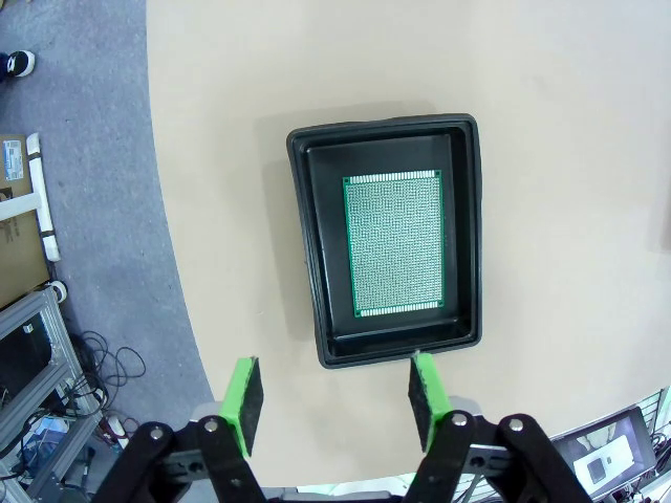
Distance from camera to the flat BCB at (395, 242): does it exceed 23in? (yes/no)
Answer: No.
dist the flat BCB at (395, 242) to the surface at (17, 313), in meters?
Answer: Roughly 1.245m.
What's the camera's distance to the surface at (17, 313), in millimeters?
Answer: Roughly 895mm.
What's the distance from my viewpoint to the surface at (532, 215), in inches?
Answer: Roughly 12.0in.
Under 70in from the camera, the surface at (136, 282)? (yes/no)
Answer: Yes.
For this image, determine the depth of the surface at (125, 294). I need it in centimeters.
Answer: Roughly 121.3cm.
